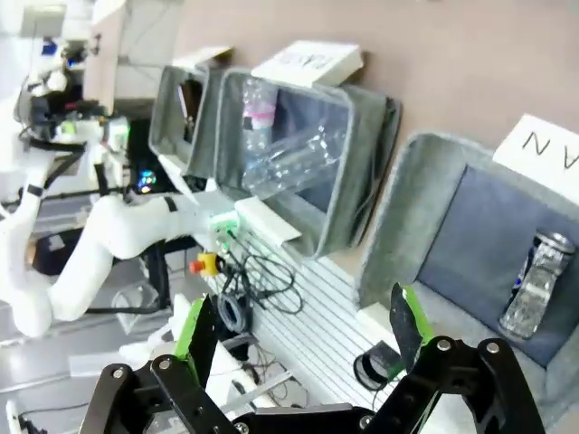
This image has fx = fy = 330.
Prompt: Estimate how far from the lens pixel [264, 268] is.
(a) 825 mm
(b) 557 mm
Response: a

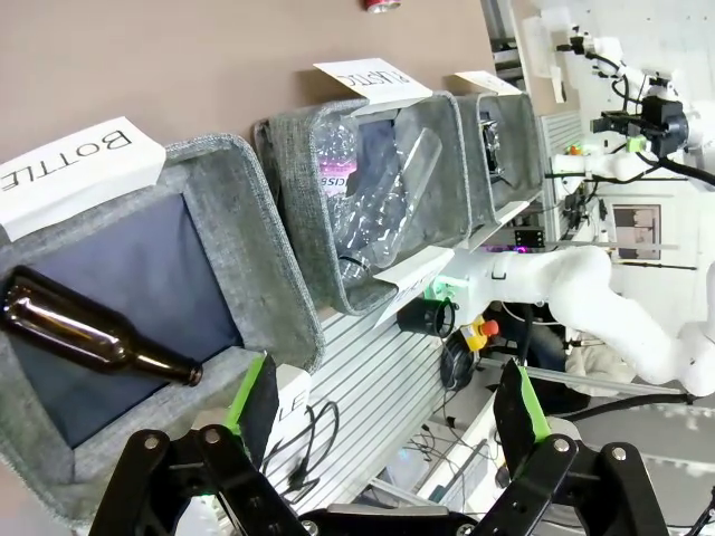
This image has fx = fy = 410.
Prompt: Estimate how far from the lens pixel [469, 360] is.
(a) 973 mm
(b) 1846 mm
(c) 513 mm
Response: a

